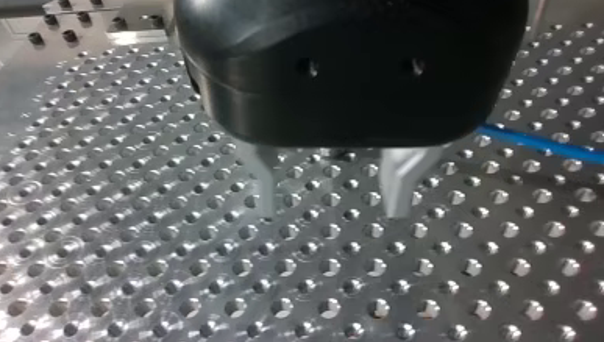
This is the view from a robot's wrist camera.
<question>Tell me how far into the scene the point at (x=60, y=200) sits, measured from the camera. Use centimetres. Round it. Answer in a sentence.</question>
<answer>The range from the camera to the point at (x=60, y=200) is 26 cm.</answer>
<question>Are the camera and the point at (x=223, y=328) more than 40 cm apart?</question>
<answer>no</answer>
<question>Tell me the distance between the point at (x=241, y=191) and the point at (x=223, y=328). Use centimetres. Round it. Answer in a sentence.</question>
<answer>Taking depth into account, the point at (x=241, y=191) and the point at (x=223, y=328) are 8 cm apart.</answer>
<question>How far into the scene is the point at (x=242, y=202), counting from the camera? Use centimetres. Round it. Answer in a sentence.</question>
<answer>The point at (x=242, y=202) appears at a camera distance of 24 cm.</answer>
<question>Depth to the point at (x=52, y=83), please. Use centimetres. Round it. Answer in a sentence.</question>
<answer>From the look of it, the point at (x=52, y=83) is 34 cm from the camera.</answer>
